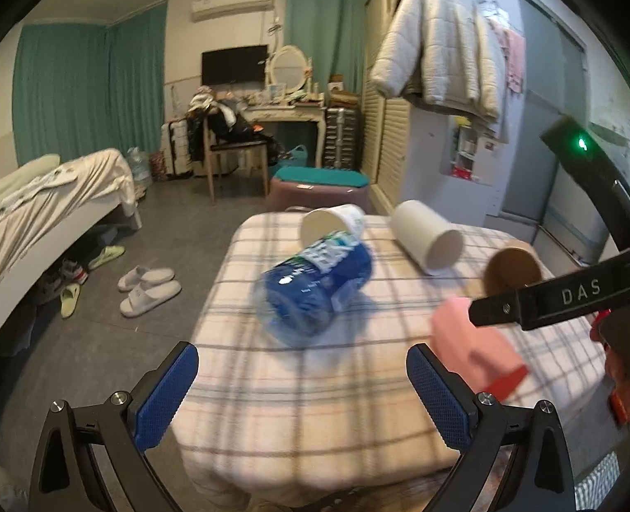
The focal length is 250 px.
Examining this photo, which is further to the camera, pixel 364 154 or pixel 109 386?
pixel 364 154

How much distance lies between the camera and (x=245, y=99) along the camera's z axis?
7.309 ft

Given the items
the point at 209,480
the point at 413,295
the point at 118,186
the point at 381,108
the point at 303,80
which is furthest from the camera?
the point at 303,80

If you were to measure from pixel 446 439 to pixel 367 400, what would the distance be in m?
0.12

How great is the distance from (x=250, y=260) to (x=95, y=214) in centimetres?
132.7

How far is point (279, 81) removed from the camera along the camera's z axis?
212.8 centimetres

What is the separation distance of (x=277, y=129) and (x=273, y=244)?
233.5 centimetres

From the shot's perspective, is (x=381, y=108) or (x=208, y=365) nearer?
(x=208, y=365)

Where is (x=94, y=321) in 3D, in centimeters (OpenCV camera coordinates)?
(-94.6, 26.6, 75.4)

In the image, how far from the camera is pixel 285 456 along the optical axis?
0.422ft

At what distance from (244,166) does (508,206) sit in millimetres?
2488

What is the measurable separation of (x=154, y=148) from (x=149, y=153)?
24.4 cm

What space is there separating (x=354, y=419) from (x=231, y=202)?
186.2cm

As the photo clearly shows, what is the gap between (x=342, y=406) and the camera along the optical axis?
6.47 inches

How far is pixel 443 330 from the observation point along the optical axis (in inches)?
7.39

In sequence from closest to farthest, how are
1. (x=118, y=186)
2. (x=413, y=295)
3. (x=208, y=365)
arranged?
(x=208, y=365) → (x=413, y=295) → (x=118, y=186)

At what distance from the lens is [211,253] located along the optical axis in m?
1.25

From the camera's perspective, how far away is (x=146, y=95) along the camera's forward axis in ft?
7.05

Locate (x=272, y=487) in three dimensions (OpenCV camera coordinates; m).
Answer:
(-0.026, 0.151, 0.112)

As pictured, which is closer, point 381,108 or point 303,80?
point 381,108

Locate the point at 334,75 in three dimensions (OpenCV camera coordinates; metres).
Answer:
(0.224, -1.862, 2.132)

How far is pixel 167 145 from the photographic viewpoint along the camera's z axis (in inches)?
85.26

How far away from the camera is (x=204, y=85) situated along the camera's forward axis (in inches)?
83.37
